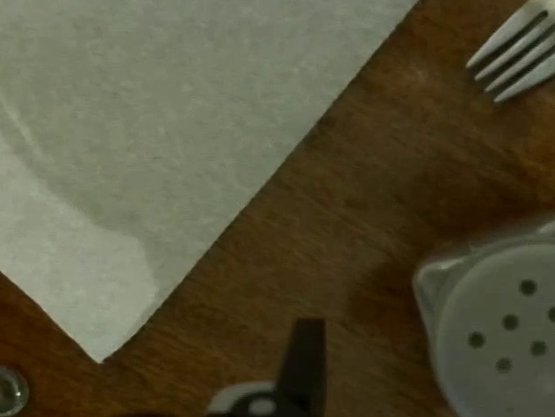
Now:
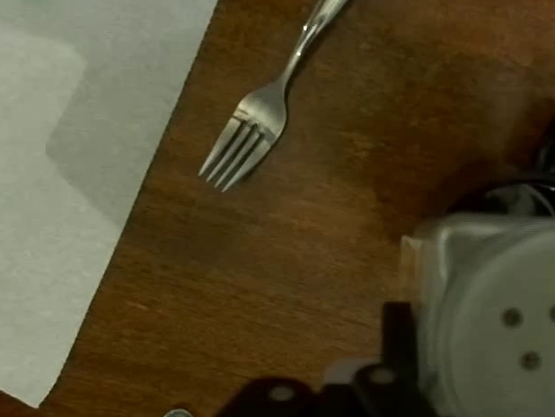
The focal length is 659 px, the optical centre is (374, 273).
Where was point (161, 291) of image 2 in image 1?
[335, 238]
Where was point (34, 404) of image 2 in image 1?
[95, 357]
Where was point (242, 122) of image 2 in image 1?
[543, 13]
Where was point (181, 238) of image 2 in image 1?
[391, 166]
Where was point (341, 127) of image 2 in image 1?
out of view
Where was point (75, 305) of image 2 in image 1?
[203, 225]
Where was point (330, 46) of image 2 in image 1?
out of view
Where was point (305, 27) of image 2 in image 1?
out of view
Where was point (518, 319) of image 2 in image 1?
moved
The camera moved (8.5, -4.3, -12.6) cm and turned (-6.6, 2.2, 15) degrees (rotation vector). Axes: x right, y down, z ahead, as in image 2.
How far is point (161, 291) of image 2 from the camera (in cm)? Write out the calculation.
Match in image 1: (335, 238)
Lens distortion: small
Corrected for the turn = (335, 238) rotated by (6.6, -2.2, -15) degrees = (291, 177)
Parallax in x = 291 - 161 = 130 px
Pixels from centre = 291 - 374 = -83 px
Depth = (focal length * move right - pixels from centre * move ahead) / parallax = (659 * 8.5 - (-83) * (-12.6)) / 130 = (5601.5 - 1045.8) / 130 = 4555.7 / 130 = 35.0 cm
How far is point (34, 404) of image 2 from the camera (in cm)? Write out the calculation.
Match in image 1: (95, 357)
Lens distortion: small
Corrected for the turn = (95, 357) rotated by (6.6, -2.2, -15) degrees = (91, 355)
Parallax in x = 91 - 34 = 57 px
Pixels from centre = 91 - 374 = -283 px
Depth = (focal length * move right - pixels from centre * move ahead) / parallax = (659 * 8.5 - (-283) * (-12.6)) / 57 = (5601.5 - 3565.8) / 57 = 2035.7 / 57 = 35.7 cm
